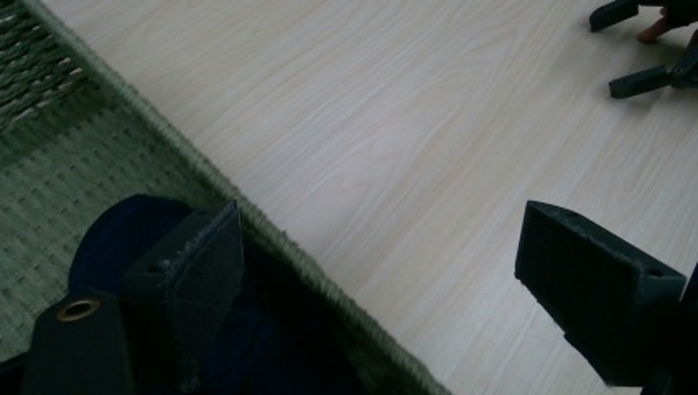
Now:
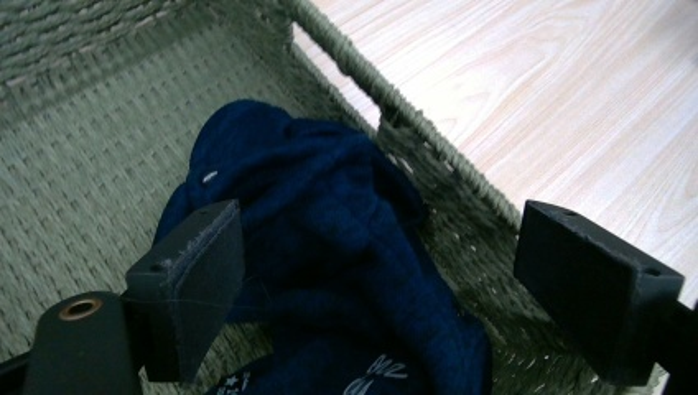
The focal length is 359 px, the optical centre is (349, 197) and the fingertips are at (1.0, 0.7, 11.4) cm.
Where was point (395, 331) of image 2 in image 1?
out of view
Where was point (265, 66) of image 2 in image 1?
[163, 149]
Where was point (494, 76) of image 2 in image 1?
[406, 132]
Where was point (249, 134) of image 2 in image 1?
[143, 235]
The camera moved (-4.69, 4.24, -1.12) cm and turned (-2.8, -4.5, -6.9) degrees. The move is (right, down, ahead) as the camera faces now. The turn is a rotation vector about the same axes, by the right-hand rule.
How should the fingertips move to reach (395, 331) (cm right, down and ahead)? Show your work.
Same point in image 1: out of view, so can't triangulate
Depth ~ 15.8 cm
Right of the camera = (x - centre x) * depth / focal length = (395 - 349) * 15.8 / 359 = 2.0 cm
Down from the camera = (y - centre y) * depth / focal length = (331 - 197) * 15.8 / 359 = 5.9 cm
From the fingertips = (right, down, depth) - fingertips = (2.0, 5.9, 15.8) - (1.0, 0.7, 11.4) = (1.0, 5.2, 4.4) cm
Between the fingers? no
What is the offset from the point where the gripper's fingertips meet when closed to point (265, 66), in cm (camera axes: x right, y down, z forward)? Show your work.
Same point in image 1: (163, 149)
Lens distortion: small
With the camera's turn undone = (163, 149) rotated by (2.8, 4.5, 6.9) degrees = (204, 113)
Disparity in x = 204 - 265 = -61 px
Pixels from centre = 204 - 349 = -145 px
Depth = (focal length * move right - pixels from centre * move ahead) / disparity = (359 * (-4.69) - (-145) * (-1.12)) / (-61) = (-1683.71 - 162.4) / (-61) = -1846.11 / (-61) = 30.3 cm
Right of the camera = (x - centre x) * depth / focal length = (265 - 349) * 30.3 / 359 = -7.1 cm
Down from the camera = (y - centre y) * depth / focal length = (66 - 197) * 30.3 / 359 = -11.1 cm
From the fingertips = (right, down, depth) - fingertips = (-7.1, -11.1, 30.3) - (1.0, 0.7, 11.4) = (-8.1, -11.8, 18.9) cm
Between the fingers? no
